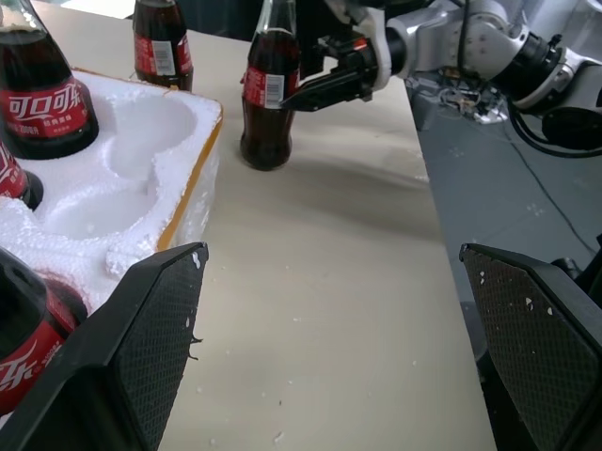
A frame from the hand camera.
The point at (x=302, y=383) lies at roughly 24.1 cm from the camera.
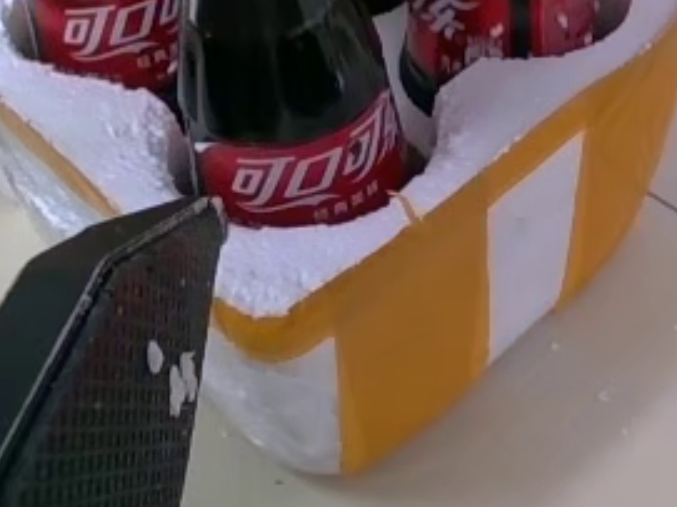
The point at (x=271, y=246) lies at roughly 21.3 cm from the camera.
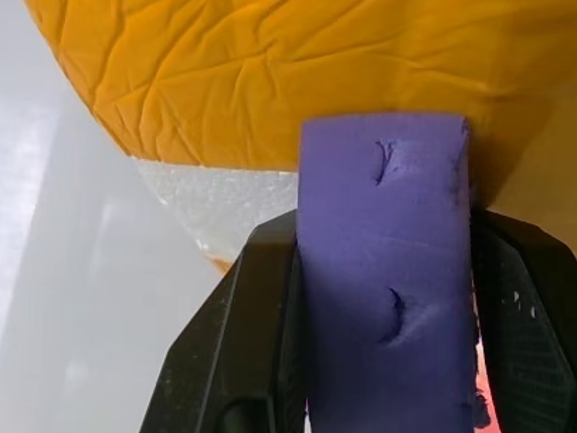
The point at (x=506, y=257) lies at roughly 8.1 cm from the camera.
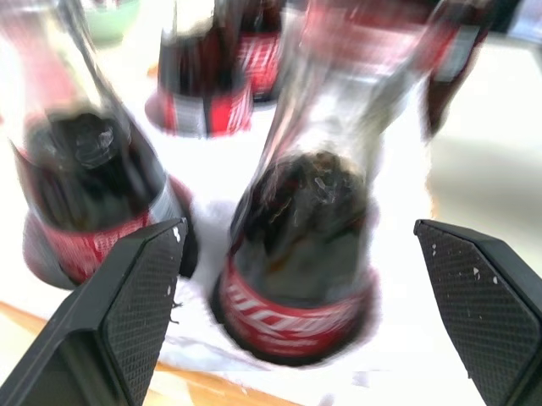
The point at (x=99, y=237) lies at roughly 11.9 cm from the camera.
